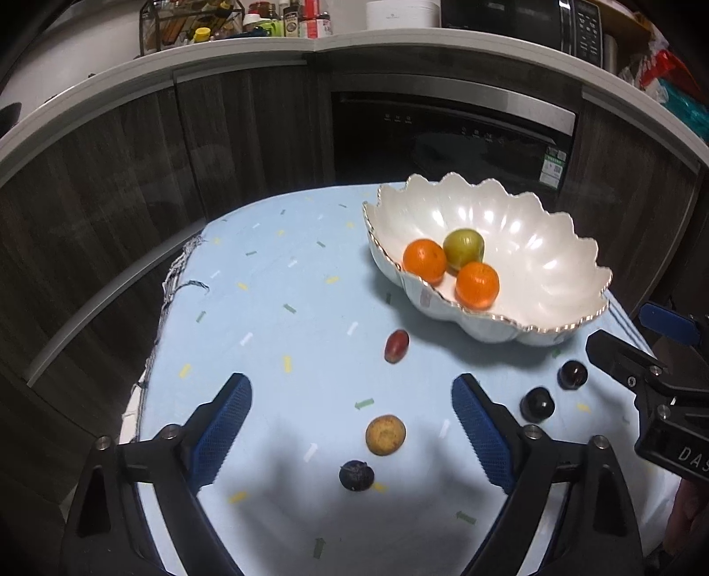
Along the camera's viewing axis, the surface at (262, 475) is 5.8 inches out.
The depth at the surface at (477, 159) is 18.6 inches.
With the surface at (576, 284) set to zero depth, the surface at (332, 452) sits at -2.4 inches.
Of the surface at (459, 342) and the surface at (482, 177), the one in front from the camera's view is the surface at (459, 342).
